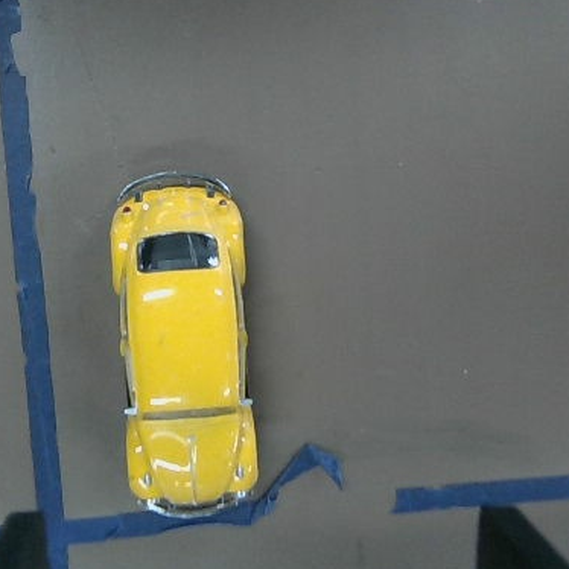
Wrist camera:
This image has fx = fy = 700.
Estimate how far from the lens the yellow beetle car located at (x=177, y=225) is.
That's 9.5 inches.
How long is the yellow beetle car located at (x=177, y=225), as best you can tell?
5.0 inches or so.
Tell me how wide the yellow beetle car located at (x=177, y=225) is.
It measures about 1.7 inches.
